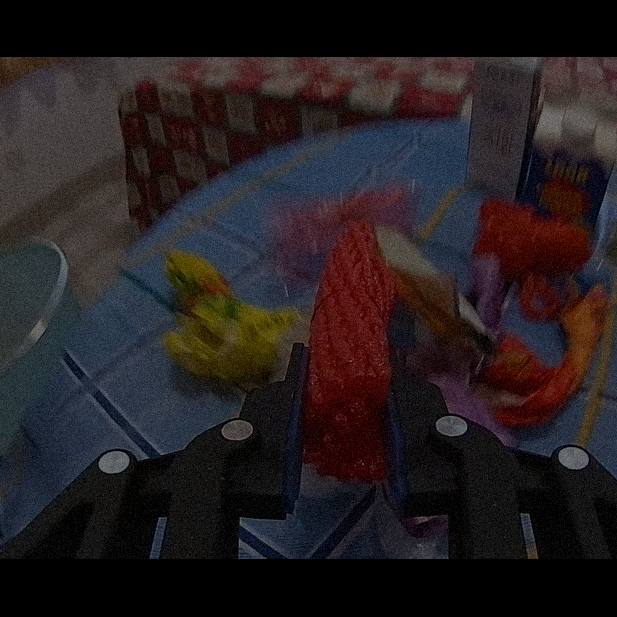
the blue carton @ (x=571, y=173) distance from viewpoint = 0.263 m.
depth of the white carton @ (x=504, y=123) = 0.286 m.
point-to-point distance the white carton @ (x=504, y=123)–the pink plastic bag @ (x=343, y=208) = 0.165 m.
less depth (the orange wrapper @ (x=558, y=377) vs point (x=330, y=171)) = The orange wrapper @ (x=558, y=377).
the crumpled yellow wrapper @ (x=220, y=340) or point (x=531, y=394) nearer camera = Point (x=531, y=394).
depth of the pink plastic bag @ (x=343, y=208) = 0.269 m.
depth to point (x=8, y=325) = 0.403 m.
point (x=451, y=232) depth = 0.295 m.
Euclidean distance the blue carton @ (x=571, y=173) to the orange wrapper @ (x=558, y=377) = 0.188 m.
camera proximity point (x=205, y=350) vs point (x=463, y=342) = Point (x=463, y=342).
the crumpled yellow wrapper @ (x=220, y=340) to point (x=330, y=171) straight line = 0.228 m.
